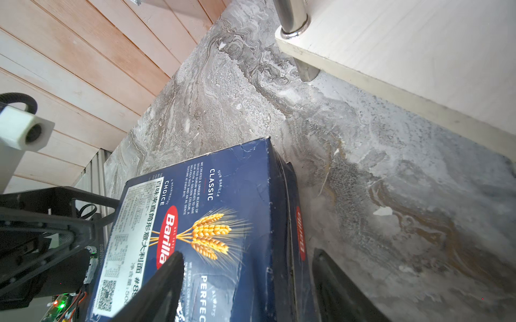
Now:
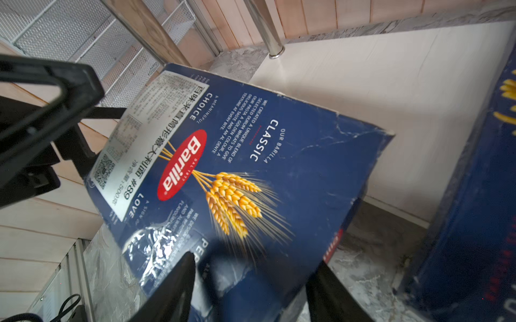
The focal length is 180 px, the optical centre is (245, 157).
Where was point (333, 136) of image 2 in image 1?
moved
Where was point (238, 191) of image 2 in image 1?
moved
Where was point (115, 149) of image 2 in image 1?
moved
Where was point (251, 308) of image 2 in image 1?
moved
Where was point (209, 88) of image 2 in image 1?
moved
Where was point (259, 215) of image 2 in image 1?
moved
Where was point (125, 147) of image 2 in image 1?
moved
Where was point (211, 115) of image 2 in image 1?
moved
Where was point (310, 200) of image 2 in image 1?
moved
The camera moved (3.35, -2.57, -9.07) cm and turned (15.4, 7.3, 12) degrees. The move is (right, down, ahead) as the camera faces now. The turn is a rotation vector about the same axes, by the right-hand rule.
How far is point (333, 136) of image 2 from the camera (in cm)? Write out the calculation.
Same point in image 1: it moved, so can't triangulate
Estimated depth ≈ 9.0 cm
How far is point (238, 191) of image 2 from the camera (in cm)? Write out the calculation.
Same point in image 1: it moved, so can't triangulate
Estimated depth ≈ 9.7 cm
